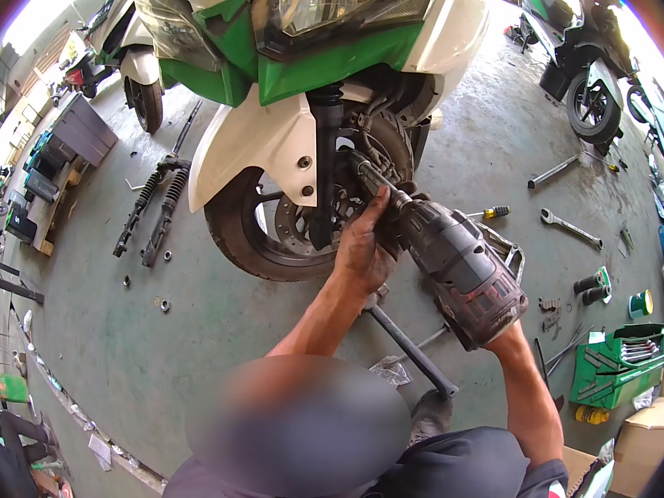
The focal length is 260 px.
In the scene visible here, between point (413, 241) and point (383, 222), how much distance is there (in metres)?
0.10

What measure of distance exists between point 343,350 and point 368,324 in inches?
3.63

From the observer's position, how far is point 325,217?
0.43 meters

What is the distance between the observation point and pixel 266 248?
20.33 inches

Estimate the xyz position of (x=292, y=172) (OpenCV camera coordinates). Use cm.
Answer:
(-5.3, -10.3, 33.1)

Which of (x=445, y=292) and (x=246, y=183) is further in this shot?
(x=246, y=183)

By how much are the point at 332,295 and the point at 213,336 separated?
53.3 cm

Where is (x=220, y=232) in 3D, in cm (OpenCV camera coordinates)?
(-19.7, -3.1, 41.9)

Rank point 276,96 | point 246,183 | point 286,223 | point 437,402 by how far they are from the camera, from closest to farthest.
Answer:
point 276,96 < point 246,183 < point 286,223 < point 437,402

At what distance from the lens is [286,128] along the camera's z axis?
0.944ft

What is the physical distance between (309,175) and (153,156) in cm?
110.2

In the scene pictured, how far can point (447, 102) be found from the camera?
0.88 metres

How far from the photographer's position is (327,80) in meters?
0.17

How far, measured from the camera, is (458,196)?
0.73m

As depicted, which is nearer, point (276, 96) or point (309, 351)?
point (276, 96)

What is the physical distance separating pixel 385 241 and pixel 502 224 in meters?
0.59

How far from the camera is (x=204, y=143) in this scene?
0.34 meters

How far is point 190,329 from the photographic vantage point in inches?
26.29

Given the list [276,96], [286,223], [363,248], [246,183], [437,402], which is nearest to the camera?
[276,96]

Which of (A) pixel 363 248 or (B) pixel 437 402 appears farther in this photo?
(B) pixel 437 402

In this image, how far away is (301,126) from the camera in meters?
0.29

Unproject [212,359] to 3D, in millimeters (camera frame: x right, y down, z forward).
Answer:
(-345, 316, 628)

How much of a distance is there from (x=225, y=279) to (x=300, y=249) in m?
0.33
